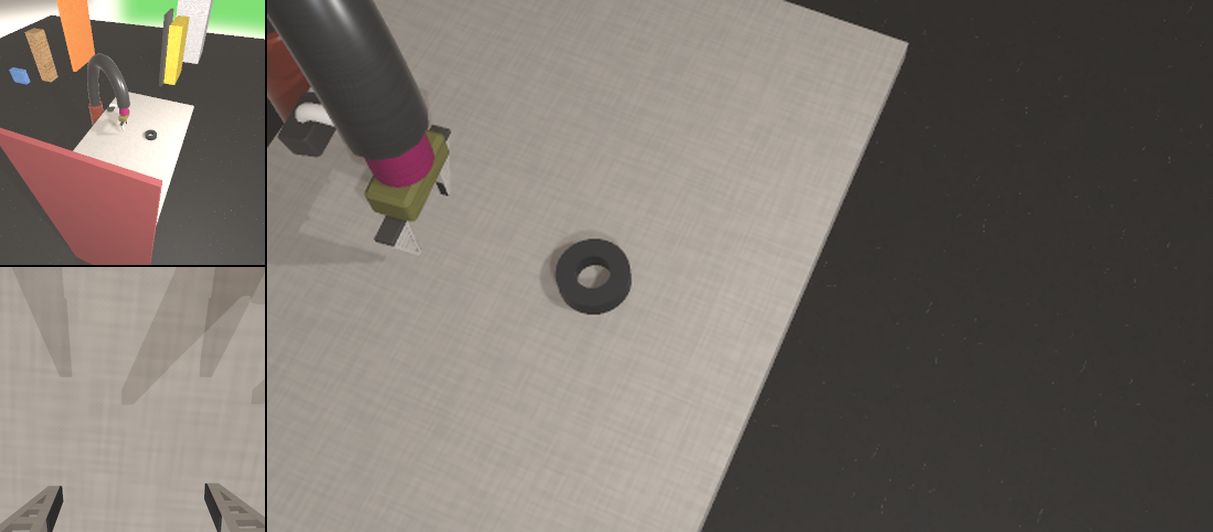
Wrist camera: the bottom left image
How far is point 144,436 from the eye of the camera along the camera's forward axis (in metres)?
0.16

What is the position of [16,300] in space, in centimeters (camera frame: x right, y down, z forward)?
(-5.3, -4.5, 13.8)

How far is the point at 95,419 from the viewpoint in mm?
154

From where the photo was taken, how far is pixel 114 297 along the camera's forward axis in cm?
13.8

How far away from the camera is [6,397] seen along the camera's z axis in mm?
151

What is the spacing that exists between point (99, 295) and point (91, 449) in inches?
3.03

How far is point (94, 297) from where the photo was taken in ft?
0.45

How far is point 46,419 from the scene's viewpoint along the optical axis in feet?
0.51

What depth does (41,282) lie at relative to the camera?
0.14 m

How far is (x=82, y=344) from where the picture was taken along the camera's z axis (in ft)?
0.47

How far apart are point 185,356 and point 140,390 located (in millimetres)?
27

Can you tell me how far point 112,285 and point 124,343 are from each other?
0.03 m

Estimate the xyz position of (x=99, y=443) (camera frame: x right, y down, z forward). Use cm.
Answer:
(-1.7, 2.3, 15.7)

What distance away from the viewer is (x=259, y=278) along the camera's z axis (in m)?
0.14

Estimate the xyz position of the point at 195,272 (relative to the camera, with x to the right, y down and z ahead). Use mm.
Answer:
(28, -57, 135)
